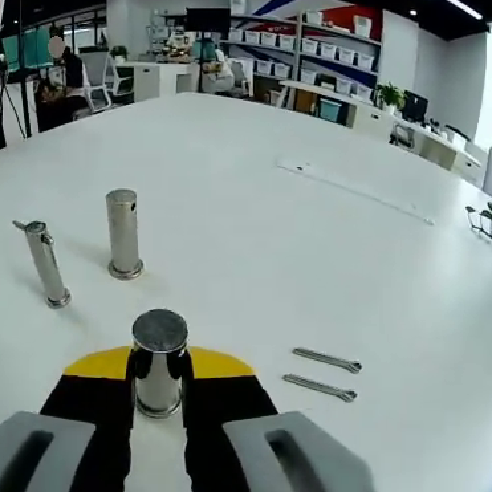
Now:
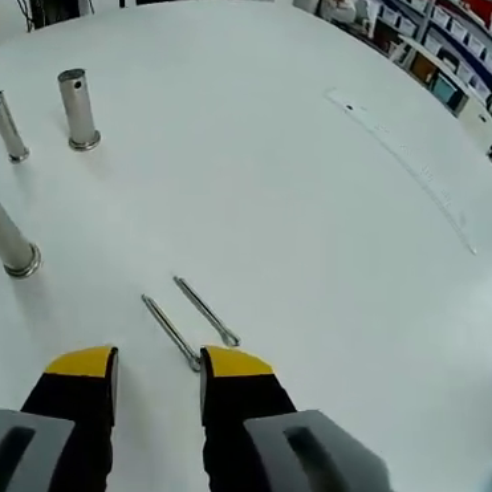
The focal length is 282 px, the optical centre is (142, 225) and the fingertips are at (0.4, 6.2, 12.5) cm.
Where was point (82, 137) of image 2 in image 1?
[128, 263]
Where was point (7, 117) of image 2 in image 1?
[50, 253]
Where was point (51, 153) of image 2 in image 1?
[97, 287]
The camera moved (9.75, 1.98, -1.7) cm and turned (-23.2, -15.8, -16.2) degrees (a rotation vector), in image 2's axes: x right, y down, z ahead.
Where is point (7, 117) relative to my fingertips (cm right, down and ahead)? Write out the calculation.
In image 1: (50, 253)
Lens distortion: too large to triangulate
Depth by eye ≈ 17.7 cm
Right of the camera ≈ -9.8 cm
Down from the camera ≈ -7.8 cm
From the fingertips = (right, down, depth) - fingertips = (-9.8, -7.8, 17.7) - (0.4, 6.2, 12.5) = (-10.2, -14.0, 5.2) cm
Would the fingertips close on that exact spot? no
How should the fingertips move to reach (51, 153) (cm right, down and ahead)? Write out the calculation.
In image 1: (97, 287)
Lens distortion: small
With the camera's turn undone = (97, 287) rotated by (23.2, 15.8, 16.2) degrees = (176, 168)
Shift in x = 176 - 51 = 125 px
Pixels from centre = 176 - 142 = 34 px
Depth = (focal length × move right - pixels from centre × move ahead) / shift = (282 × 9.75 - 34 × (-1.7)) / 125 = (2749.5 - (-57.8)) / 125 = 2807.3 / 125 = 22.5 cm
Right of the camera ≈ -7.7 cm
Down from the camera ≈ -6.1 cm
From the fingertips = (right, down, depth) - fingertips = (-7.7, -6.1, 22.5) - (0.4, 6.2, 12.5) = (-8.1, -12.3, 10.0) cm
Would the fingertips close on that exact spot? no
